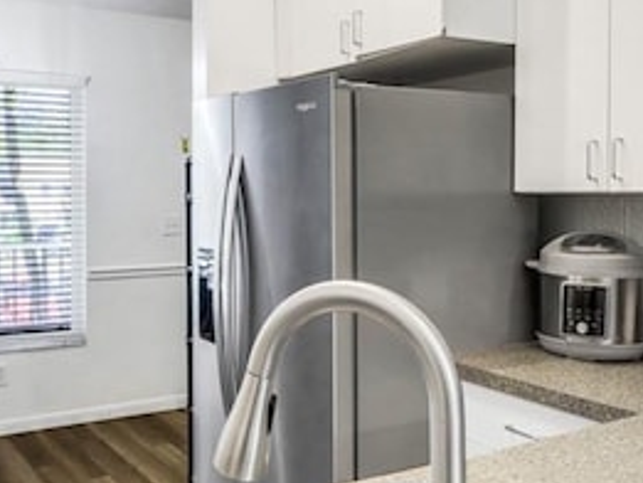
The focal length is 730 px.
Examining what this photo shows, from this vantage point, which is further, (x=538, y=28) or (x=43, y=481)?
(x=43, y=481)

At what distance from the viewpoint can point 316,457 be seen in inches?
76.8

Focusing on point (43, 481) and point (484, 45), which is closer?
point (484, 45)

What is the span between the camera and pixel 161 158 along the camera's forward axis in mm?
4585

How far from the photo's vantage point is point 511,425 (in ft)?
6.28

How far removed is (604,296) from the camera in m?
1.98

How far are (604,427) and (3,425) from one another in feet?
11.8

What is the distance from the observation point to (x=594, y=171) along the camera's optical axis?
77.0 inches

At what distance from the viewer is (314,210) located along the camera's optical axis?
6.22 ft

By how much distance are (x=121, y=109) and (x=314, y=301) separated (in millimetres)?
4000

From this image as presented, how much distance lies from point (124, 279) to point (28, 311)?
61 cm

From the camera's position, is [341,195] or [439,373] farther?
[341,195]

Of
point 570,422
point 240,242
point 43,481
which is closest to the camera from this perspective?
point 570,422

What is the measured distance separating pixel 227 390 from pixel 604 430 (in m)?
1.07

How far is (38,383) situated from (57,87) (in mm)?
1785

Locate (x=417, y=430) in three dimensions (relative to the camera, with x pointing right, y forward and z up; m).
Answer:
(0.25, 2.07, -0.51)

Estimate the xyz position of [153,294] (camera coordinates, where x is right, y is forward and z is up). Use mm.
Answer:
(-1099, 4614, -337)

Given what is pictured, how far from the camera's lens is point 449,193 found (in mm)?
2060

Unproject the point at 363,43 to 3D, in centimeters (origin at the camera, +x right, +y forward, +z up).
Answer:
(12, 219, 60)

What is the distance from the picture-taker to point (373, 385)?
1965mm

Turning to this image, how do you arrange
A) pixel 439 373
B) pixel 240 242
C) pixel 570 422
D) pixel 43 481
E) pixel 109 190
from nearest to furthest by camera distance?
1. pixel 439 373
2. pixel 570 422
3. pixel 240 242
4. pixel 43 481
5. pixel 109 190

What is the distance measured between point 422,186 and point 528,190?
336 mm

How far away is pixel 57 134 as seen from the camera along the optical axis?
4254mm
